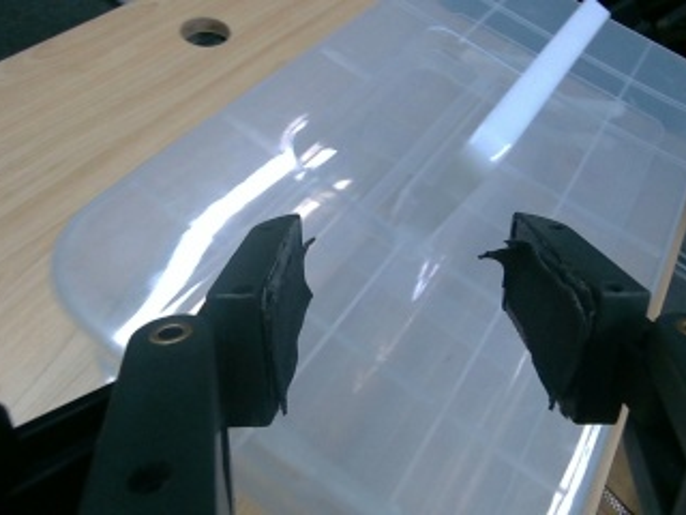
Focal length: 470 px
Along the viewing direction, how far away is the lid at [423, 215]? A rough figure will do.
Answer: roughly 16 inches
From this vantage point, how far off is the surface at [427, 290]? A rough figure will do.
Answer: roughly 14 inches
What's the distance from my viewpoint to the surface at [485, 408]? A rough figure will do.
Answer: roughly 13 inches
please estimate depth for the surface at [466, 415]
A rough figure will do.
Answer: roughly 13 inches
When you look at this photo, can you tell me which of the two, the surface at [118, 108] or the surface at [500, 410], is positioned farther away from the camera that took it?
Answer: the surface at [118, 108]
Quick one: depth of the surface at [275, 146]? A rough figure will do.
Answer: roughly 17 inches
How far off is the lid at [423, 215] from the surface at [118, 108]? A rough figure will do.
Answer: roughly 11 inches
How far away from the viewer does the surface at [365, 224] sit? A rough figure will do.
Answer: roughly 15 inches
